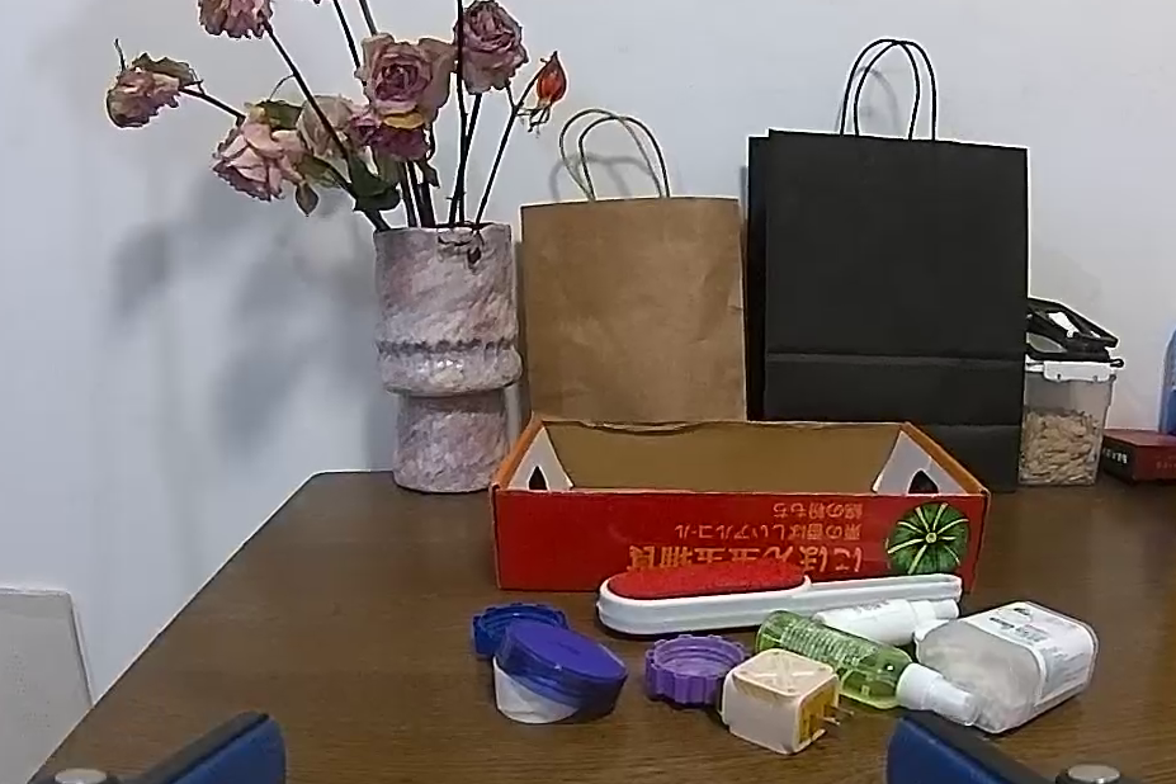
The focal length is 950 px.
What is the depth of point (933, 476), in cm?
70.3
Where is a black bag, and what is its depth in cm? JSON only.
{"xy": [886, 280], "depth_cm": 81.1}
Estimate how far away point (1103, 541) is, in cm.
70.3
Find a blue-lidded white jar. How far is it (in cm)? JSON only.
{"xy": [555, 674], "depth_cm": 44.9}
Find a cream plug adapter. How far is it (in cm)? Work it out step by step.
Pixel: (782, 703)
Edges: (760, 746), (796, 655)
Size in pixels = √((796 − 760)² + (746 − 655)²) = 98 px
True size ≈ 4.7 cm
Depth = focal length × true size / size in pixels = 950 × 4.7 / 98 = 45.6 cm
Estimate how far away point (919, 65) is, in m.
0.856
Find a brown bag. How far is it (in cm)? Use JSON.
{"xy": [632, 307], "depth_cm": 86.5}
